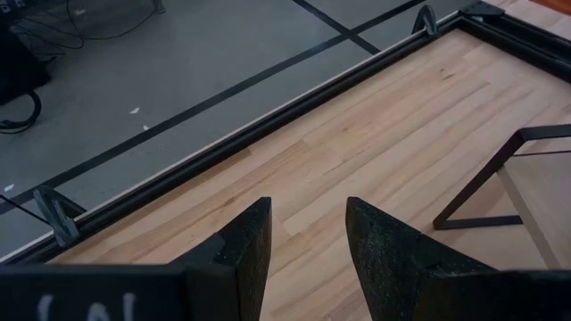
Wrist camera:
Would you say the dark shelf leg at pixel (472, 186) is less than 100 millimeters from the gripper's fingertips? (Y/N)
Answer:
N.
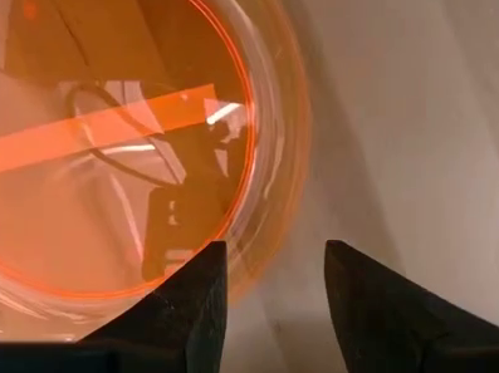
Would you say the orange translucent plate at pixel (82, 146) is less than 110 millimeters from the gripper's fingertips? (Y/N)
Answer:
Y.
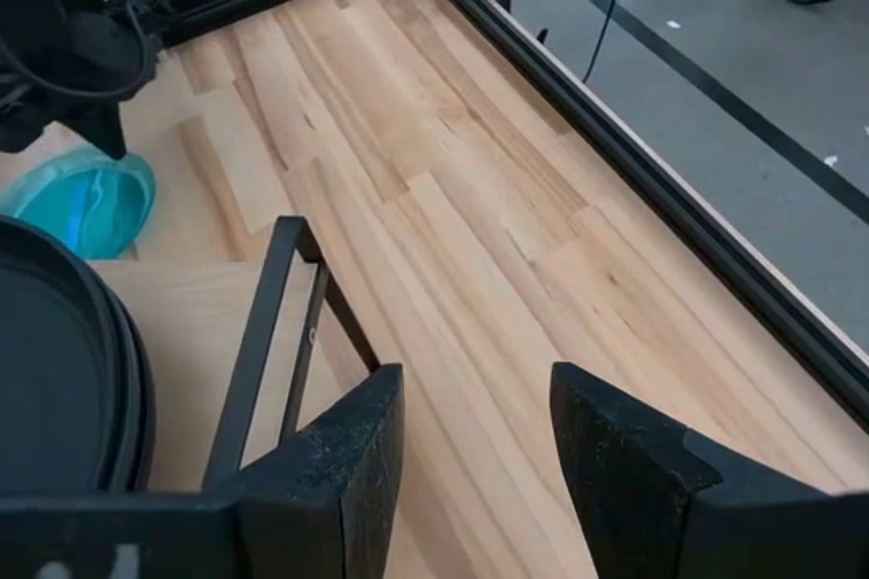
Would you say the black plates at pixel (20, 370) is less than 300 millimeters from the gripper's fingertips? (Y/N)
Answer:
Y.
